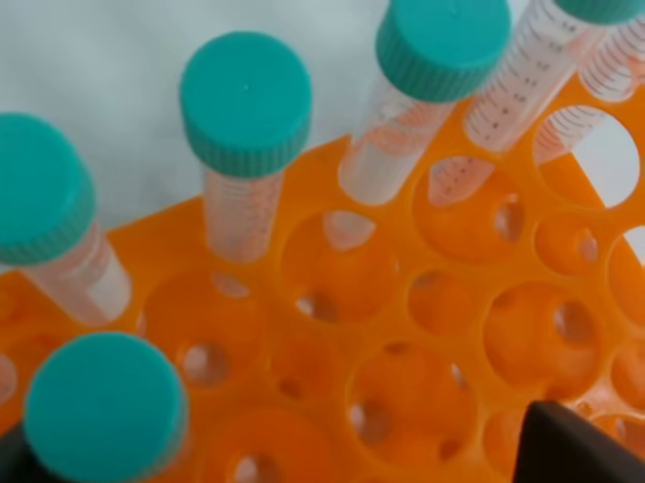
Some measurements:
the teal cap at [244, 89], width
About 1.7 cm.
